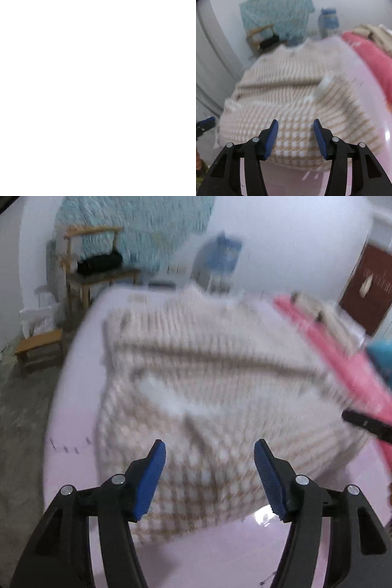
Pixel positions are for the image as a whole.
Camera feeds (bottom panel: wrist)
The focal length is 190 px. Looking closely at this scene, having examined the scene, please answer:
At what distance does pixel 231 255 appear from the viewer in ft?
4.075

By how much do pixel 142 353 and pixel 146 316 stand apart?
106 millimetres

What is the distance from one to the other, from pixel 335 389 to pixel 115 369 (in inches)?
16.55

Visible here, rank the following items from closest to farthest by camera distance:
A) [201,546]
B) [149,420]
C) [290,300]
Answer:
[201,546] → [149,420] → [290,300]

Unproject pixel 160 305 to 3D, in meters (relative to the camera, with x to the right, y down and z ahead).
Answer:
(-0.095, -0.223, 0.438)

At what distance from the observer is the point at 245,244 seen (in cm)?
123.7

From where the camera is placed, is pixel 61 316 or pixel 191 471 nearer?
pixel 191 471

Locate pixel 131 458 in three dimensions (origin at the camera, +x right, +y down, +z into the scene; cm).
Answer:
(-6.5, 6.5, 16.9)

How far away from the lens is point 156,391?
23.4 cm

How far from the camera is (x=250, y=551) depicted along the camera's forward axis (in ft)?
0.387

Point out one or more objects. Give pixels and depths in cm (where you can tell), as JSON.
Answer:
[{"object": "pale pink bed", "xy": [66, 443], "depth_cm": 16.9}, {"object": "brown door", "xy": [379, 283]}, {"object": "water dispenser", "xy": [219, 262]}, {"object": "large beige-and-white checked knit sweater", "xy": [208, 383], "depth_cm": 26.2}, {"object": "low stool", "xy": [41, 343]}, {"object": "wooden chair", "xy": [101, 277], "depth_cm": 75.3}]

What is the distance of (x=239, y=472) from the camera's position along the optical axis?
0.164 meters

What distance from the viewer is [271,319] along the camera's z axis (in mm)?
512

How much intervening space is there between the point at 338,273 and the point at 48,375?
10.644 ft

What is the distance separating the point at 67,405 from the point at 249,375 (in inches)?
10.74

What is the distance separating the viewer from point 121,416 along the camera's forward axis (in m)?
0.194

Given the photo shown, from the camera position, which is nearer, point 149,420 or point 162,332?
point 149,420

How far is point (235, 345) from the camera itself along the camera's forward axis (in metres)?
0.298
